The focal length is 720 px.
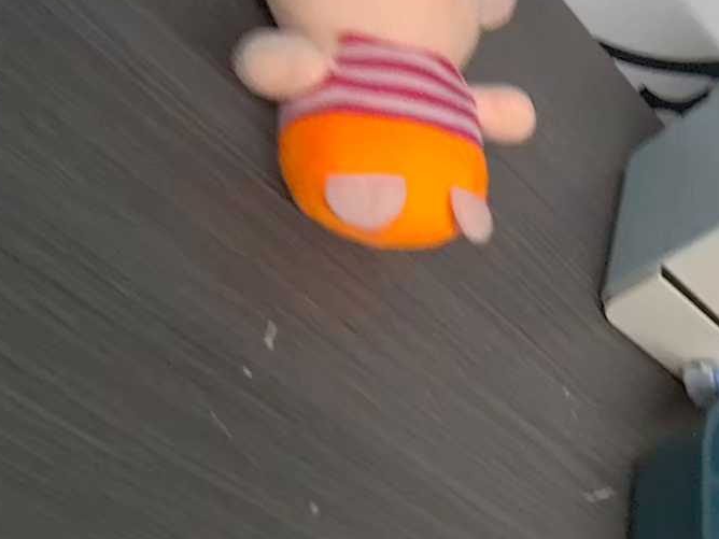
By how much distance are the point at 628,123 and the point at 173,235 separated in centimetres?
36.6

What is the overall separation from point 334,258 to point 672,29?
37.8cm

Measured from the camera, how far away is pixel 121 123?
1.103ft

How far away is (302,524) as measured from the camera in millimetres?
298

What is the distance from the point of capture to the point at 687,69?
0.575 m

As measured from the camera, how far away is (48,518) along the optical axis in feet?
0.873

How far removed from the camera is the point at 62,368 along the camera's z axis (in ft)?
0.941

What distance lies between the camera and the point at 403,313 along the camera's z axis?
1.189ft

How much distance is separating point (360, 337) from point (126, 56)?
13.8cm

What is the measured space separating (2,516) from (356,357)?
13.1 cm

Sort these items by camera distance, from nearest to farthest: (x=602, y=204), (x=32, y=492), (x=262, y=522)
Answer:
(x=32, y=492) → (x=262, y=522) → (x=602, y=204)

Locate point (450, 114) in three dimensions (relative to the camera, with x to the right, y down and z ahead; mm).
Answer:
(40, -63, 326)

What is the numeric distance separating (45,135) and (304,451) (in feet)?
0.458

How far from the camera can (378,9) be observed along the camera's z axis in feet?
1.065

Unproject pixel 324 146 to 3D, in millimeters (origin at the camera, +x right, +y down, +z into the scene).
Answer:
(-10, -45, 312)

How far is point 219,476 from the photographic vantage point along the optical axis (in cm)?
29.3

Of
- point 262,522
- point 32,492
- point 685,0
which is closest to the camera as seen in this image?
point 32,492

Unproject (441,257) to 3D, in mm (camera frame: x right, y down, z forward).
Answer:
(44, -6, 390)

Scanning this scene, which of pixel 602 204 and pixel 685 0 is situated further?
pixel 685 0

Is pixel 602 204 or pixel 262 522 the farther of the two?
pixel 602 204

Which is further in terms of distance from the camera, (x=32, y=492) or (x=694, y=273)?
(x=694, y=273)

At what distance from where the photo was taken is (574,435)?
38.4 centimetres

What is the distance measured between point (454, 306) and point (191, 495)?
151mm
